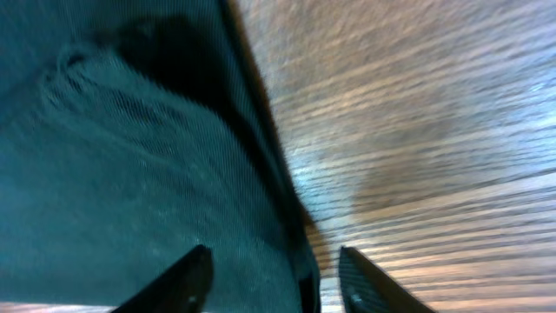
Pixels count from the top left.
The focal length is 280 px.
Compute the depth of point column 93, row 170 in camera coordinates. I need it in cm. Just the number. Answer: 12.6
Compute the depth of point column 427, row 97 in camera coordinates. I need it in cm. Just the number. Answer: 7.7
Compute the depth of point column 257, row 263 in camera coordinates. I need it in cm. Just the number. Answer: 12.8
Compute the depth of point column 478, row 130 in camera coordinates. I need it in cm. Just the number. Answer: 7.7
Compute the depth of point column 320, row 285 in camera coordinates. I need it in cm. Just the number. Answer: 12.8
